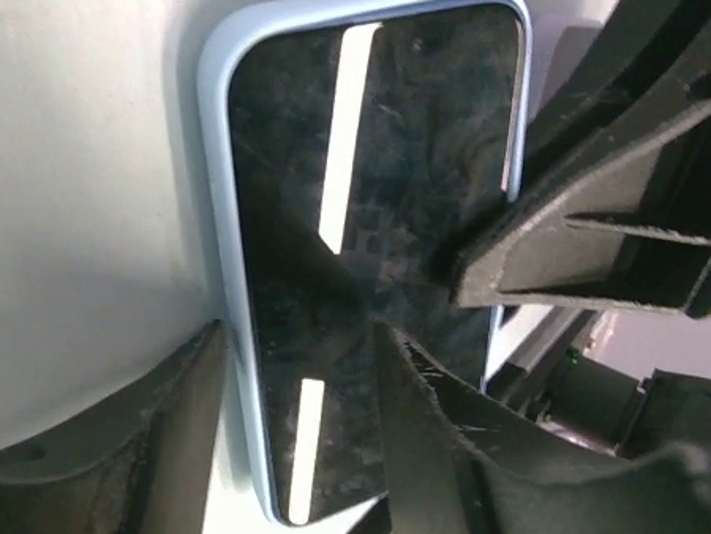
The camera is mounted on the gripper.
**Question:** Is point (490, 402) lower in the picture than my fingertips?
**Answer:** yes

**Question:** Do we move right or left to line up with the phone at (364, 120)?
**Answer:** right

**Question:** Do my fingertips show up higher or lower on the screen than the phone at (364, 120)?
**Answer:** lower

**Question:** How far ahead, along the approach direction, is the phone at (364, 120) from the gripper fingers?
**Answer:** 2.1 centimeters

